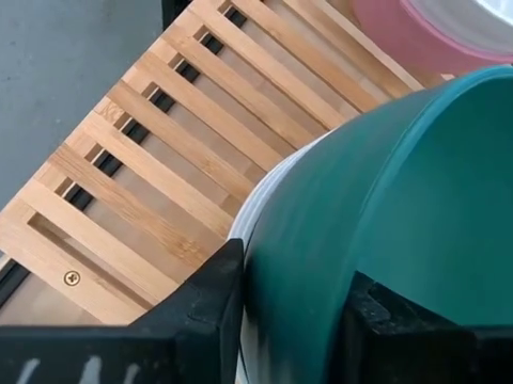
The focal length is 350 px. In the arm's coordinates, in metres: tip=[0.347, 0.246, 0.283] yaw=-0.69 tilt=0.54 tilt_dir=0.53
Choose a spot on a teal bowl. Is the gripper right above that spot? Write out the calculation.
Teal bowl: pixel (425, 198)
Where the gripper would land: (271, 255)
Error right in the image ~ 0.080 m
Error up in the image ~ 0.024 m
Image right, in the arm's axes = (cos(yaw), sin(yaw)) = (cos(-0.69), sin(-0.69)) = (0.771, -0.637)
Image up, in the arm's axes = (-sin(yaw), cos(yaw)) = (0.637, 0.771)
Move = error right * image right + error up * image up = 0.080 * (0.771, -0.637) + 0.024 * (0.637, 0.771) = (0.077, -0.032) m
Target = tip + move = (0.347, 0.246) + (0.077, -0.032) = (0.424, 0.214) m
Length of the move = sqrt(0.077**2 + (-0.032)**2) = 0.083 m
Lined up (within 0.02 m)? 0.083 >= 0.02, so no
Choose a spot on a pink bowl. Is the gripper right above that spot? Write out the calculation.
Pink bowl: pixel (423, 49)
Where the gripper would land: (271, 255)
Error right in the image ~ 0.109 m
Error up in the image ~ 0.116 m
Image right, in the arm's axes = (cos(yaw), sin(yaw)) = (cos(-0.69), sin(-0.69)) = (0.771, -0.637)
Image up, in the arm's axes = (-sin(yaw), cos(yaw)) = (0.637, 0.771)
Move = error right * image right + error up * image up = 0.109 * (0.771, -0.637) + 0.116 * (0.637, 0.771) = (0.158, 0.020) m
Target = tip + move = (0.347, 0.246) + (0.158, 0.020) = (0.505, 0.266) m
Length of the move = sqrt(0.158**2 + 0.020**2) = 0.159 m
Lined up (within 0.02 m)? 0.159 >= 0.02, so no
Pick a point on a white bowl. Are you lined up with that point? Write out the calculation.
White bowl: pixel (501, 27)
Where the gripper would land: (271, 255)
Error right in the image ~ 0.122 m
Error up in the image ~ 0.107 m
Image right, in the arm's axes = (cos(yaw), sin(yaw)) = (cos(-0.69), sin(-0.69)) = (0.771, -0.637)
Image up, in the arm's axes = (-sin(yaw), cos(yaw)) = (0.637, 0.771)
Move = error right * image right + error up * image up = 0.122 * (0.771, -0.637) + 0.107 * (0.637, 0.771) = (0.162, 0.005) m
Target = tip + move = (0.347, 0.246) + (0.162, 0.005) = (0.509, 0.251) m
Length of the move = sqrt(0.162**2 + 0.005**2) = 0.162 m
Lined up (within 0.02 m)? 0.162 >= 0.02, so no
